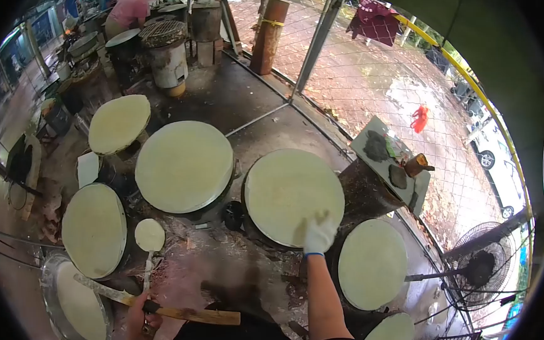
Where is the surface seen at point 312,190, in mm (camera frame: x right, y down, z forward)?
(156, 79, 728)

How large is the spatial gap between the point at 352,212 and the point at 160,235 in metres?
0.94

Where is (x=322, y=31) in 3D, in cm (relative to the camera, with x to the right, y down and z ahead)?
(55.1, -148.2, 160.8)

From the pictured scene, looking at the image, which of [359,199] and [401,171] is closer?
[401,171]

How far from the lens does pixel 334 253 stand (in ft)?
2.16

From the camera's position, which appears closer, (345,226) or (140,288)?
(345,226)

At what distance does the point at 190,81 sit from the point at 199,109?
21.77 inches

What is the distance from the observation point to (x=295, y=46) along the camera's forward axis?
324.4 centimetres

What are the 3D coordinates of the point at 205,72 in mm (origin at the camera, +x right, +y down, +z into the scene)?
(-854, -1265, 2150)

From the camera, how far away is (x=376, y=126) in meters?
0.85

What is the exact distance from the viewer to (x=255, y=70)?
2.24 metres

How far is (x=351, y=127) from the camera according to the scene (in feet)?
7.32

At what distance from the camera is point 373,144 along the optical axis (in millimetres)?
780

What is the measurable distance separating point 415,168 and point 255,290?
121.4 cm

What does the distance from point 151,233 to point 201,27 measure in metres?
2.30

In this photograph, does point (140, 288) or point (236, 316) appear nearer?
point (236, 316)

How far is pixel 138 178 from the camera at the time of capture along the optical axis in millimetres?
578

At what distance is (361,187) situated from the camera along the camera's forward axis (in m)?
0.86

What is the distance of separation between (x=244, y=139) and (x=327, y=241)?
1.39 metres

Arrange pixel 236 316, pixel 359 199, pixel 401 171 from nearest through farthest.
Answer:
pixel 236 316 < pixel 401 171 < pixel 359 199

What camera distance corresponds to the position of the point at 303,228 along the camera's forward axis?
65.0cm

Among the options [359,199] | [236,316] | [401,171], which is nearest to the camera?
[236,316]

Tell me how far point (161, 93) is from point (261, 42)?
4.559 ft
